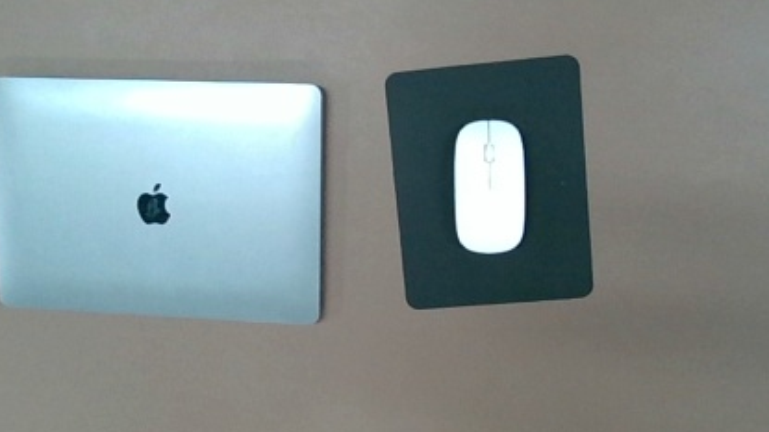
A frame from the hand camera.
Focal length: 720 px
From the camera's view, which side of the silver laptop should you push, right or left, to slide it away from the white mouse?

Right.

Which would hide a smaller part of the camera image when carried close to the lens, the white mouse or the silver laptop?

The white mouse.

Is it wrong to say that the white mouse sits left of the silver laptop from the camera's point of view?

Yes.

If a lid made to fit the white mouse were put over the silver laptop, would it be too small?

Yes.

